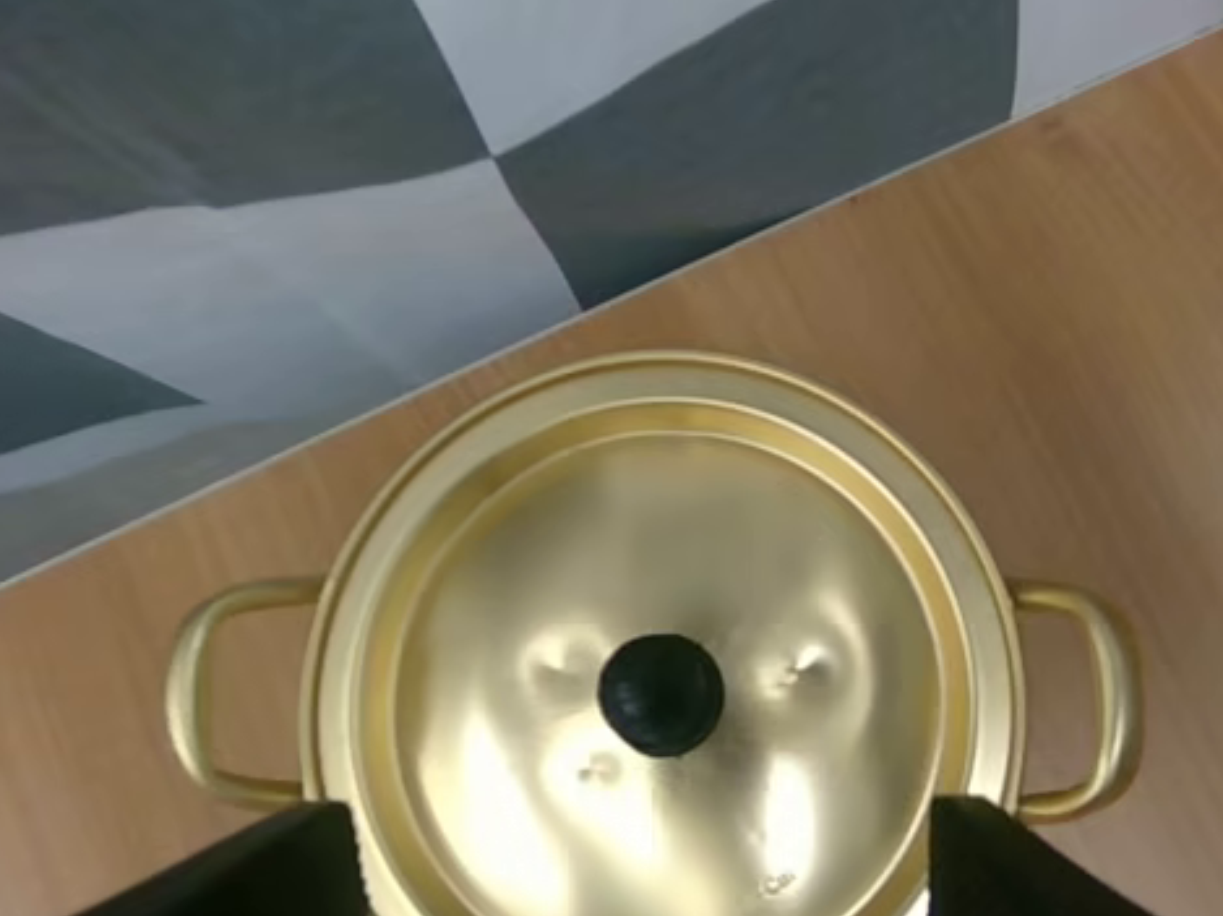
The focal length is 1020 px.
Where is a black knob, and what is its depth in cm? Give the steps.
Location: (663, 685)
Edge pixels: (618, 649), (705, 735)
Apparent size = sqrt((705 - 618)^2 + (735 - 649)^2) = 122 px
Actual size ≈ 2.9 cm
Depth = focal length * actual size / apparent size = 1020 * 2.9 / 122 = 24.2 cm
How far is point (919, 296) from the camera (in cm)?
33.2
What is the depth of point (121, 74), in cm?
21.4
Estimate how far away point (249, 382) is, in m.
0.348
